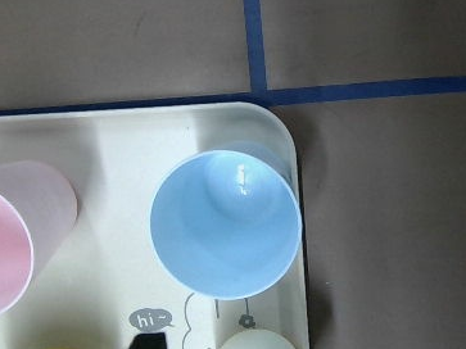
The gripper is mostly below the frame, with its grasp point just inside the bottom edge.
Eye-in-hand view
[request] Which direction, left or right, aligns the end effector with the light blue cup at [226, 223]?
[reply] Left.
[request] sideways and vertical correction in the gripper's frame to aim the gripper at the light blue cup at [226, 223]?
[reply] Left by 66 millimeters, down by 26 millimeters.
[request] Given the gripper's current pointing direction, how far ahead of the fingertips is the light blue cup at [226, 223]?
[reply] 211 millimeters.
